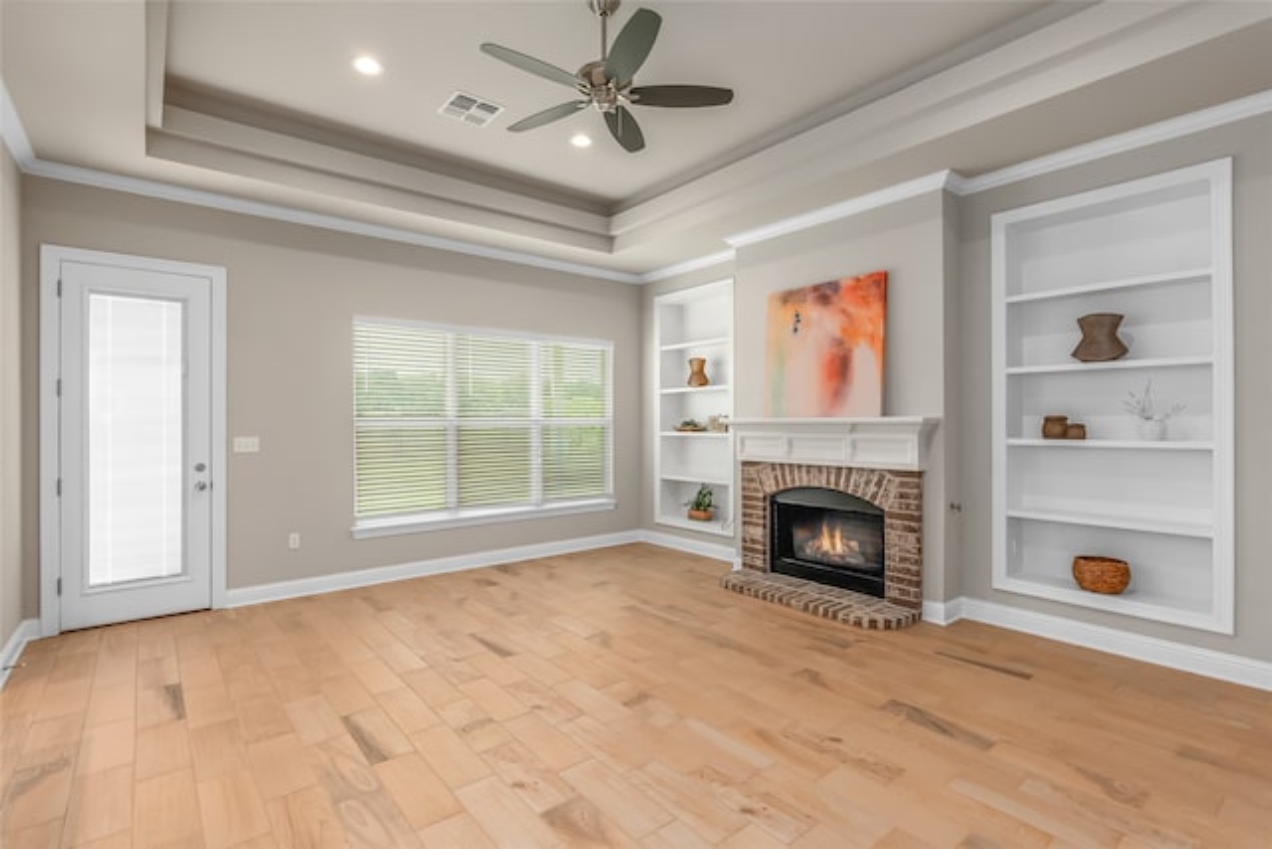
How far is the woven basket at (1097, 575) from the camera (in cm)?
372.9
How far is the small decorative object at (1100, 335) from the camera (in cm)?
374.4
